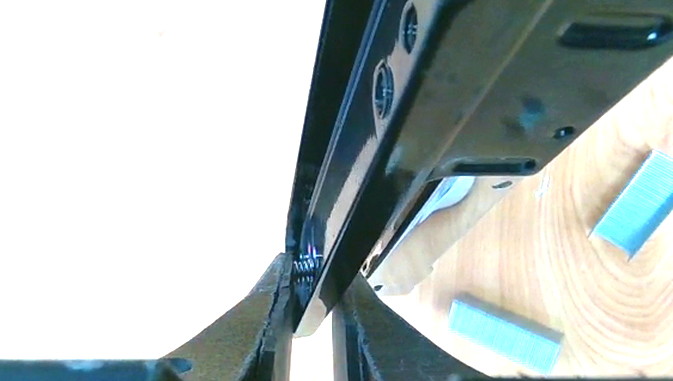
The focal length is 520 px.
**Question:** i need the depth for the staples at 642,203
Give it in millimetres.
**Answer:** 146

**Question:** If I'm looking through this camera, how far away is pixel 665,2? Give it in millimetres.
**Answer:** 50

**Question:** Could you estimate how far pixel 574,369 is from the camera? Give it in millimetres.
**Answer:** 168

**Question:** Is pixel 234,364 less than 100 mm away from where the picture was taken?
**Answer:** Yes

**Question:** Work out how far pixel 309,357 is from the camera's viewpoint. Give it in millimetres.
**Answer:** 231

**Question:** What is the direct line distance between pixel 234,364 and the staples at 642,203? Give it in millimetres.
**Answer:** 126

